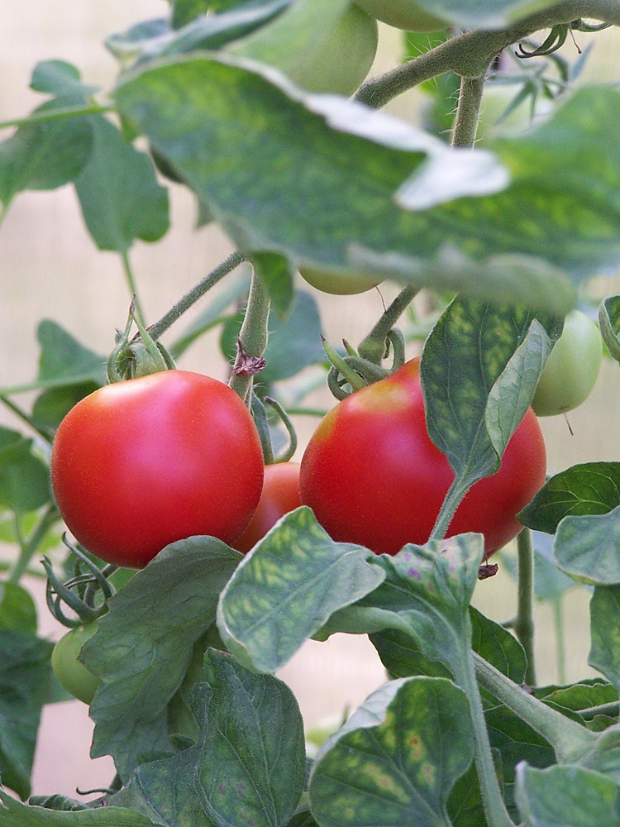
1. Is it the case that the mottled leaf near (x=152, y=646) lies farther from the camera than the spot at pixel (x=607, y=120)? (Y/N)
Y
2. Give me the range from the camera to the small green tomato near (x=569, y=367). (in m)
0.436 m
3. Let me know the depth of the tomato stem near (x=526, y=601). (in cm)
47.5 cm
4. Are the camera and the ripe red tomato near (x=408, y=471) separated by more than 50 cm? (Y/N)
N
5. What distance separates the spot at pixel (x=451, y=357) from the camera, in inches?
15.0 in
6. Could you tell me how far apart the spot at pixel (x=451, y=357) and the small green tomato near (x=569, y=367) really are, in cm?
7.1 cm
